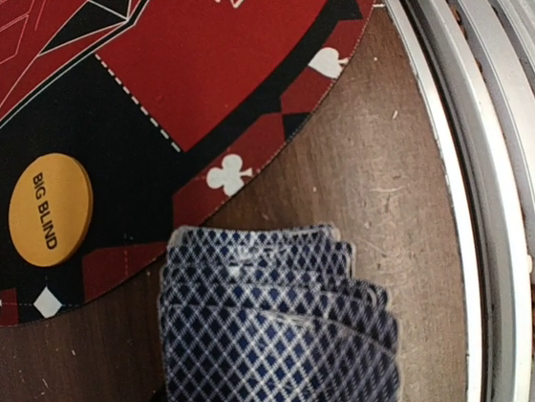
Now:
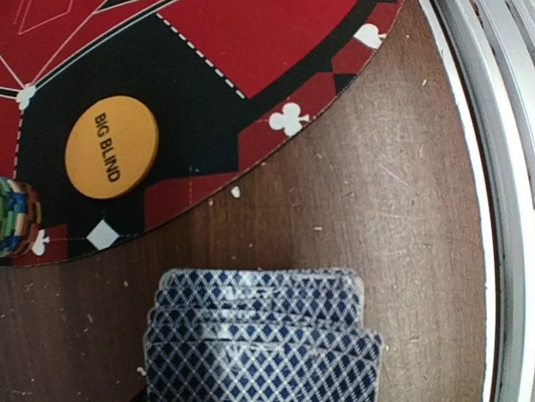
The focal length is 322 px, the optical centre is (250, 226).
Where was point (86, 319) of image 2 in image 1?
[42, 382]
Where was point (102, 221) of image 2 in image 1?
[46, 289]
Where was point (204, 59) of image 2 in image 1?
[140, 107]
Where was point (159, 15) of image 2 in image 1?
[97, 56]
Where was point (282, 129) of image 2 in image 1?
[221, 187]
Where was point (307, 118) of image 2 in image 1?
[250, 172]
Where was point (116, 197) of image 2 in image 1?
[55, 265]
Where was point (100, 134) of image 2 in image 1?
[38, 196]
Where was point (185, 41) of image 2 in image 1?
[121, 86]
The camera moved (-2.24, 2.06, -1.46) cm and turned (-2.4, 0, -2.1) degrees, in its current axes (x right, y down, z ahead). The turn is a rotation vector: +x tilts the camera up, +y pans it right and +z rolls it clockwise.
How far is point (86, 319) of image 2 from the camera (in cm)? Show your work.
Match in image 1: (42, 382)
Lens distortion: too large to triangulate
Estimated depth ≈ 13.3 cm
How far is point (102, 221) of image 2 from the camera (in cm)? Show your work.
Match in image 1: (46, 289)
Lens distortion: too large to triangulate
Estimated depth ≈ 13.2 cm
